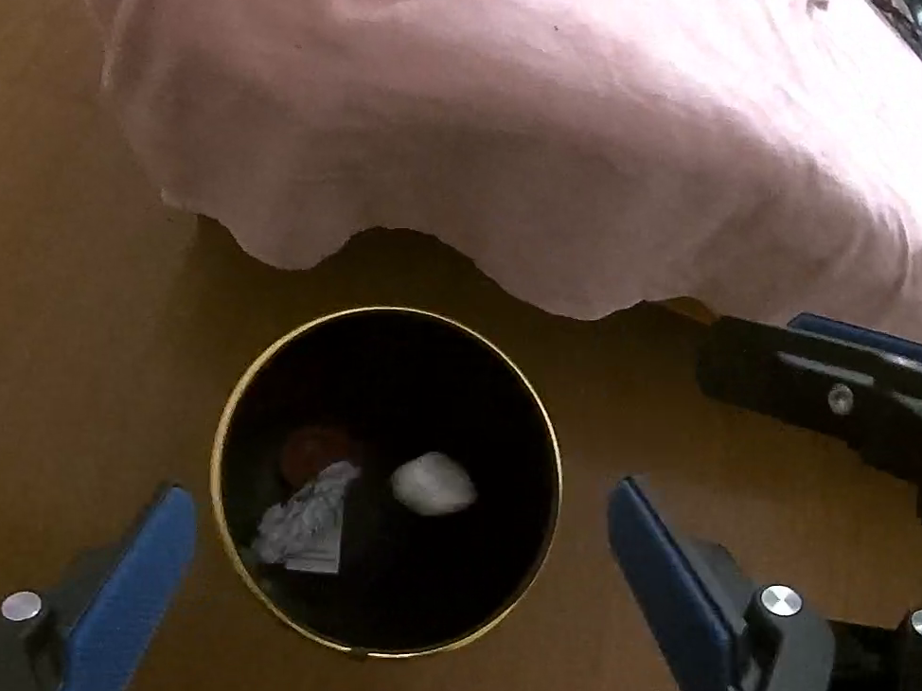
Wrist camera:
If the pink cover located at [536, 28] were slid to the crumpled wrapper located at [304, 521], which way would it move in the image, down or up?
down

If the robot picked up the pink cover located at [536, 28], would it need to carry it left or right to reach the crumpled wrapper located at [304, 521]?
left

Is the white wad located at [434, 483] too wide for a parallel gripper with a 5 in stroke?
No.

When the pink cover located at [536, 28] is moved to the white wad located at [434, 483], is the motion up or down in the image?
down

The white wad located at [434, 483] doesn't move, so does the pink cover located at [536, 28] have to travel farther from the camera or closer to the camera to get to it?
farther

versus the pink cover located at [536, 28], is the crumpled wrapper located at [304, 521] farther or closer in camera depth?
farther

